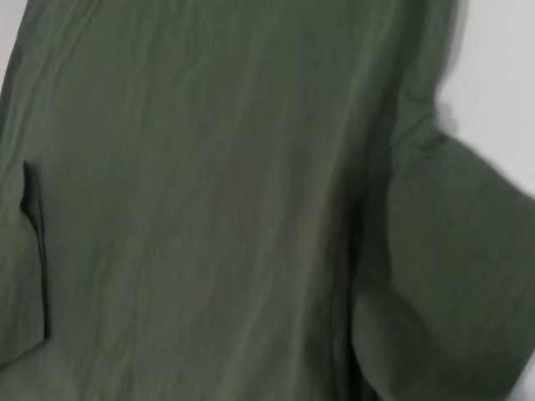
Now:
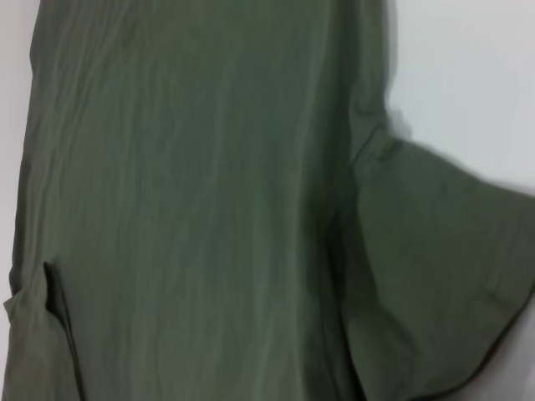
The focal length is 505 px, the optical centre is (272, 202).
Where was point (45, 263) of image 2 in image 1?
[25, 163]
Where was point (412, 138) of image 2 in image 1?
[457, 135]
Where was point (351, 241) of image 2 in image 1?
[373, 221]
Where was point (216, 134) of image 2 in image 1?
[247, 79]
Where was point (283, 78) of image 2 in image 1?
[334, 39]
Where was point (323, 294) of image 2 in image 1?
[338, 266]
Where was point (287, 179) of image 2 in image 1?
[317, 144]
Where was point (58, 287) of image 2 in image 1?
[36, 191]
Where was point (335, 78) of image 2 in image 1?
[393, 56]
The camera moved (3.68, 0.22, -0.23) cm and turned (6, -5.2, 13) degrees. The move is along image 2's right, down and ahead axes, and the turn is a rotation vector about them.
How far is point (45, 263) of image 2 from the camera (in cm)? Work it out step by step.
In image 1: (25, 163)
Lens distortion: small
Corrected for the turn = (25, 163) rotated by (-6, 5.2, -13) degrees = (82, 265)
Parallax in x = 82 − 45 = 37 px
Pixels from centre = 82 − 272 = -190 px
Depth = (focal length × move right − pixels from centre × move ahead) / parallax = (505 × 3.68 − (-190) × (-0.23)) / 37 = (1858.4 − 43.7) / 37 = 1814.7 / 37 = 49.0 cm
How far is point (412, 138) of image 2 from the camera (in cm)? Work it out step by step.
In image 1: (457, 135)
Lens distortion: small
Corrected for the turn = (457, 135) rotated by (-6, 5.2, -13) degrees = (493, 140)
Parallax in x = 493 − 412 = 81 px
Pixels from centre = 493 − 272 = 221 px
Depth = (focal length × move right − pixels from centre × move ahead) / parallax = (505 × 3.68 − 221 × (-0.23)) / 81 = (1858.4 − (-50.83)) / 81 = 1909.23 / 81 = 23.6 cm
